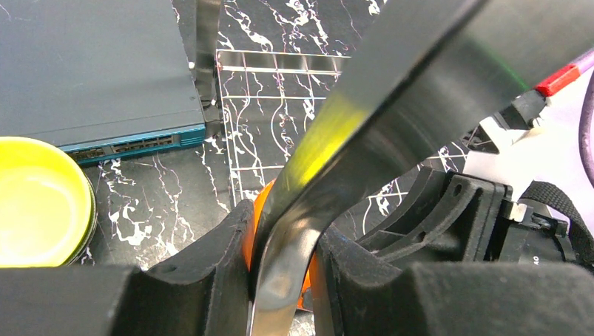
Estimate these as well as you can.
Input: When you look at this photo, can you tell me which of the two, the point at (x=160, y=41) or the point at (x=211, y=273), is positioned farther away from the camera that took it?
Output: The point at (x=160, y=41).
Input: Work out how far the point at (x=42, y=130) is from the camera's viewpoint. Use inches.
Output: 10.7 in.
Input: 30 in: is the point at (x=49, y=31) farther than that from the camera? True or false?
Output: False.
